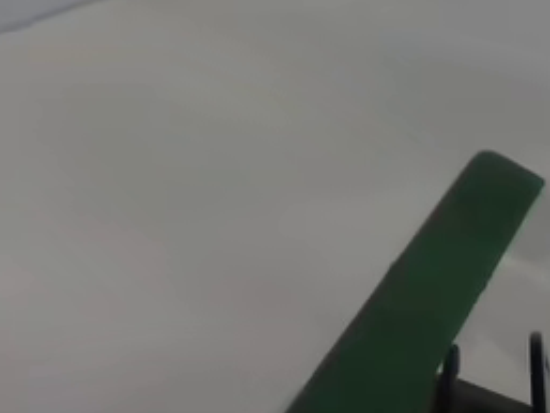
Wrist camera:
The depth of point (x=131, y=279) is 15 inches.
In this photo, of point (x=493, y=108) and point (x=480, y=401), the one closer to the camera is point (x=480, y=401).
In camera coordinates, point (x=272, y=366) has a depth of 14 inches.
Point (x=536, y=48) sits 24 inches from the camera.
